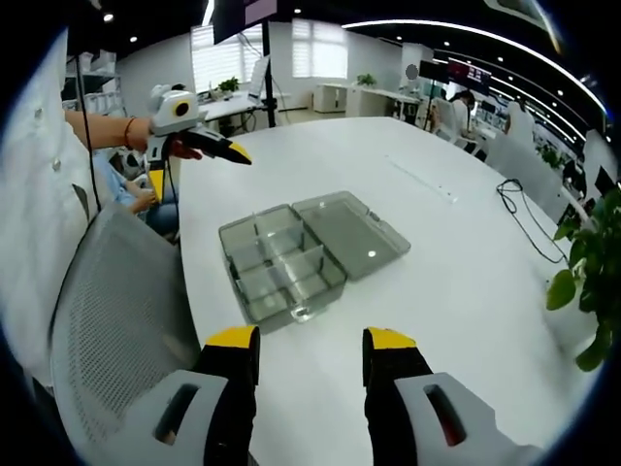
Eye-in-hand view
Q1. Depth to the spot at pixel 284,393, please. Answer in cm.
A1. 16.8 cm

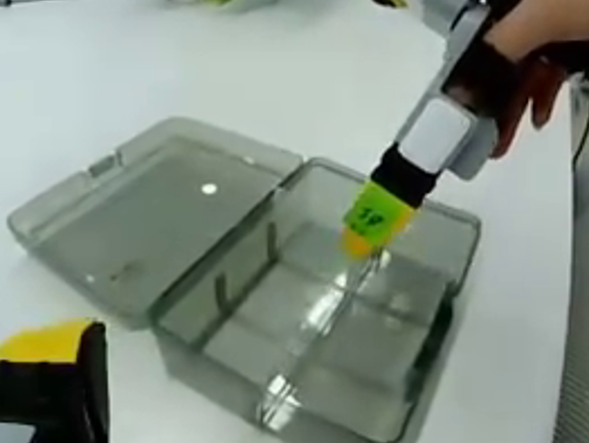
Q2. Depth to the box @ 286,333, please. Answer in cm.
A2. 25.1 cm

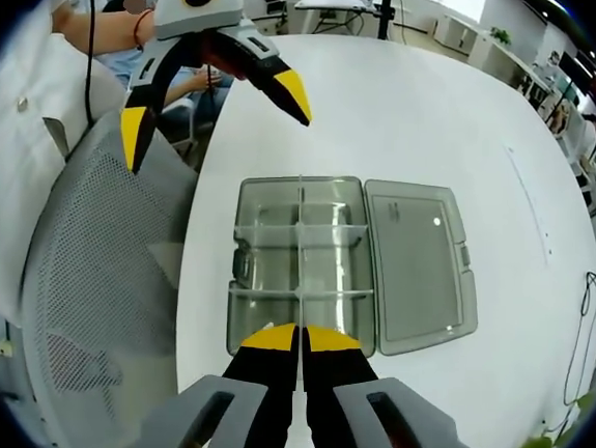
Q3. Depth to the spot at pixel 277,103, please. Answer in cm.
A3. 15.8 cm

